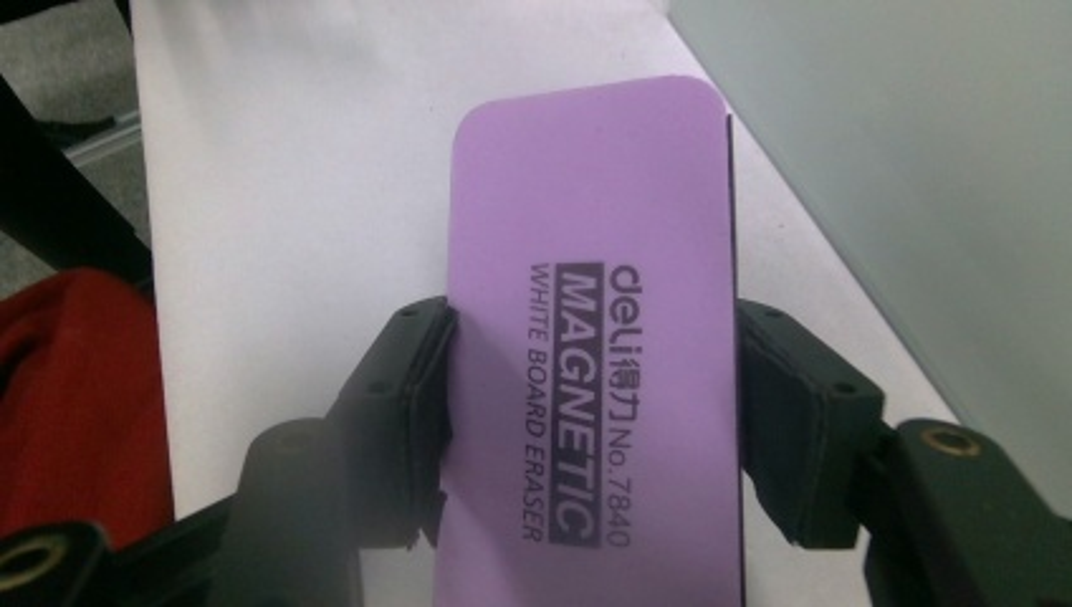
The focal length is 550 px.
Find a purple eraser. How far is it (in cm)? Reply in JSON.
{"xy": [592, 476], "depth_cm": 7.6}
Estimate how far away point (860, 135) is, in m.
0.141
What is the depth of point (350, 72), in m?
0.209
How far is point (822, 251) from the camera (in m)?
0.156
